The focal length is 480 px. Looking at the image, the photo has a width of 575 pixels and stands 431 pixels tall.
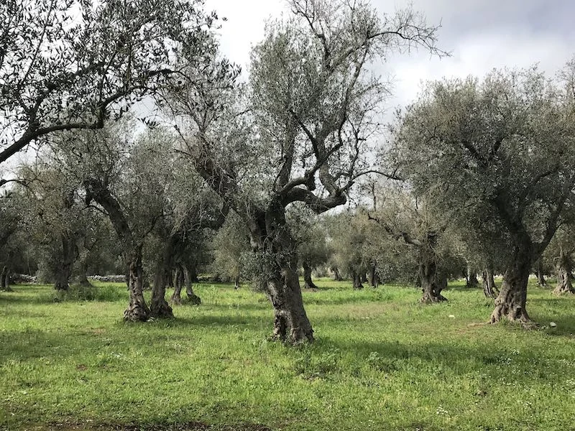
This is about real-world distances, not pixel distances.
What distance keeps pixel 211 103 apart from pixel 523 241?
14.9 metres

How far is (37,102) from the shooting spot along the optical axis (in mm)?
6941

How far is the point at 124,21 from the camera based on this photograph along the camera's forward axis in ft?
24.3

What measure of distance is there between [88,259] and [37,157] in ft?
159

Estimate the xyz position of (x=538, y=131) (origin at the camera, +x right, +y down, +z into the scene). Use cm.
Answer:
(910, -306, 1739)

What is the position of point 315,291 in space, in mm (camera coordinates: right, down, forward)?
(3108, 8301, 52531)

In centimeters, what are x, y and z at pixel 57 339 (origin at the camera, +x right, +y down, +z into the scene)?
(-789, 425, 1644)

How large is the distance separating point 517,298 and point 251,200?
12.1 metres

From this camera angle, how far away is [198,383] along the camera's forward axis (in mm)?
10609

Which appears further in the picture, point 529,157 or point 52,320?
point 52,320

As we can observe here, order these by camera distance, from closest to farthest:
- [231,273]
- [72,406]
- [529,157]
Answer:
1. [72,406]
2. [529,157]
3. [231,273]

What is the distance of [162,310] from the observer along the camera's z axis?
23203 mm

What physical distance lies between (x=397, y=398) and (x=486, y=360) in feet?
15.4

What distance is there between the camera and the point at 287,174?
14.8 metres

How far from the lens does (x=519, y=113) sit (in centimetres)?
1762

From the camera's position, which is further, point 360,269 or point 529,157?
point 360,269

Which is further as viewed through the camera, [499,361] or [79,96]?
[499,361]

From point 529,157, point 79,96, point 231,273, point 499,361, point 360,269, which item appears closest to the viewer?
point 79,96

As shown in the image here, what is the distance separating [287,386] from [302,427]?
2513 millimetres

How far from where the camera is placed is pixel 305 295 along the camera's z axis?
43.7 metres

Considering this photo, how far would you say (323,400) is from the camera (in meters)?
9.40

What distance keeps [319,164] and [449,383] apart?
22.3 ft

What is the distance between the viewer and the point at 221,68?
8938 millimetres
